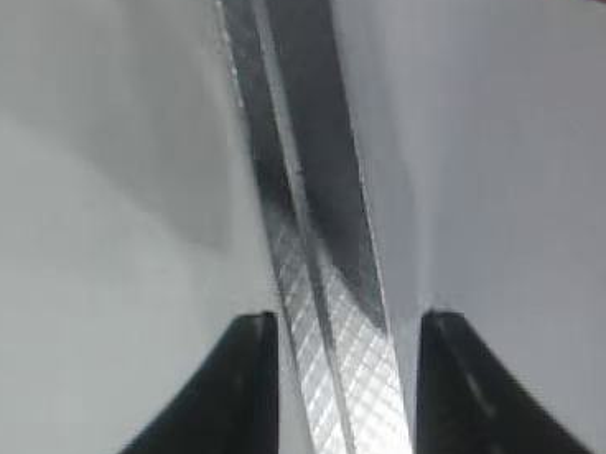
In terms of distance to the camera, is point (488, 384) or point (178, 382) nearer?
point (488, 384)

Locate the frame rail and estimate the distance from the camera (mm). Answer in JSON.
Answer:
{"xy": [300, 168], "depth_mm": 128}

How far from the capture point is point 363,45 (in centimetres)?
12.1

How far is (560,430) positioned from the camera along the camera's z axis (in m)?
0.087

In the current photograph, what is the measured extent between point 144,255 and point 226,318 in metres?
0.017

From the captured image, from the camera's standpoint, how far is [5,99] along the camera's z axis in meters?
0.122

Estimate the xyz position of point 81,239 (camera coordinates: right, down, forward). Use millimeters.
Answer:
(-35, 2, 130)

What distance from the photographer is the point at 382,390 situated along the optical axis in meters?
0.144

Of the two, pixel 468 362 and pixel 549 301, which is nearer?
pixel 468 362

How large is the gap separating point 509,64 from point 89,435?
0.093 meters

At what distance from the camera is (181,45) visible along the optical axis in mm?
121

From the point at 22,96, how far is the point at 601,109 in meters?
0.090

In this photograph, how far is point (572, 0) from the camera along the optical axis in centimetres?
11.9

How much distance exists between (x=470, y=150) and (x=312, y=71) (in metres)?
0.029

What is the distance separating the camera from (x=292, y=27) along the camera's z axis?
120 mm

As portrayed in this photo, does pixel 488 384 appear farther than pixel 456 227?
No

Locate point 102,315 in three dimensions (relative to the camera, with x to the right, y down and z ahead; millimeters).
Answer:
(-32, 14, 135)

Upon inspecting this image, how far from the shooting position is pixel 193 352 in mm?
139
